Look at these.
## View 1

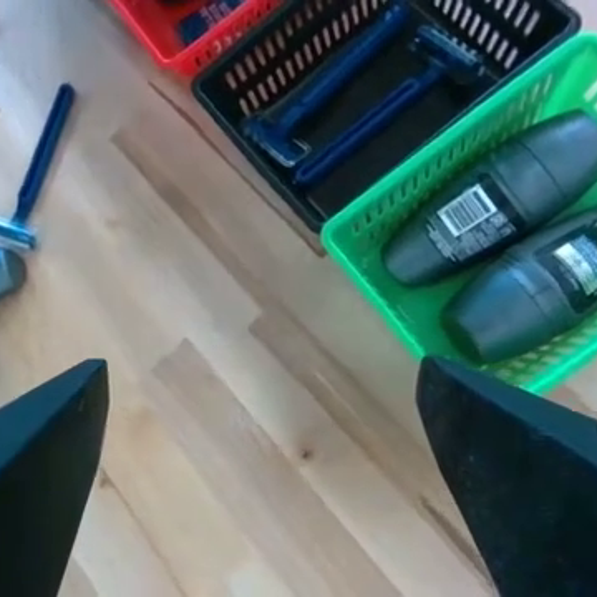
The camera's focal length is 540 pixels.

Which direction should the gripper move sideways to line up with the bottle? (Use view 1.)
Right.
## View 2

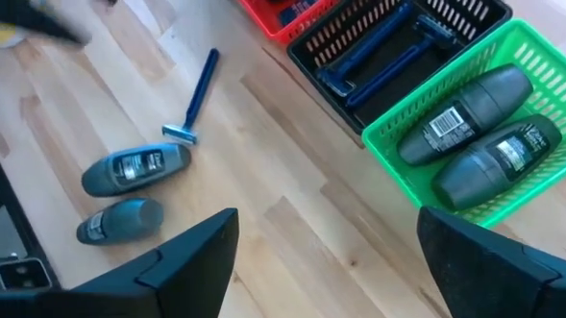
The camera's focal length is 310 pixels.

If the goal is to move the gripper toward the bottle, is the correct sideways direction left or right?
Right.
